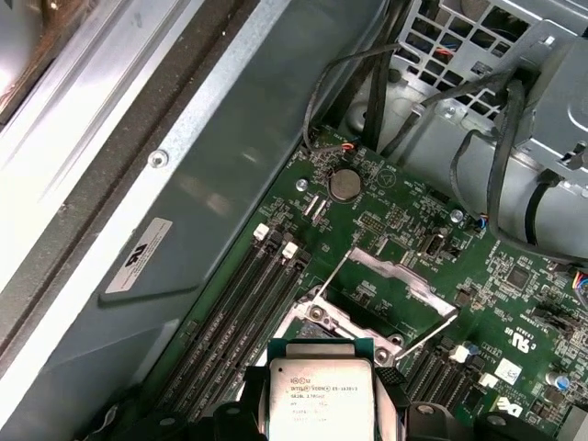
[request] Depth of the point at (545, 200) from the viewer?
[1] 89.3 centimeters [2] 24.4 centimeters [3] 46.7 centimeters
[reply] 2
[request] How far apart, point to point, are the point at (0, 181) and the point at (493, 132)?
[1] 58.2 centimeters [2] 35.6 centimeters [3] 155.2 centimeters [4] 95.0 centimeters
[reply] 2
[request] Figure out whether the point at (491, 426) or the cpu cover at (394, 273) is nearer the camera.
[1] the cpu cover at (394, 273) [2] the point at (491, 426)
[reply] 2
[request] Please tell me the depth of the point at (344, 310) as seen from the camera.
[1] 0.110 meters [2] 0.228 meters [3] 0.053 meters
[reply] 2
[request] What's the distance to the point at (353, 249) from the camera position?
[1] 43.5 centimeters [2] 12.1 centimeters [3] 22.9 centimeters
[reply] 3
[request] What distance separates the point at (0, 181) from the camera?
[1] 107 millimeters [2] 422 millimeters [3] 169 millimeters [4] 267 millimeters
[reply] 4
